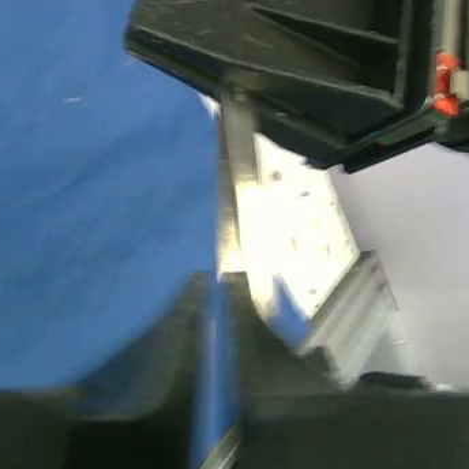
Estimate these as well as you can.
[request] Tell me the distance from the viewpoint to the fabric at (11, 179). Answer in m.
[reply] 0.357 meters
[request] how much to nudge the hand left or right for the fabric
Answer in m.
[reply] 0.151 meters to the left
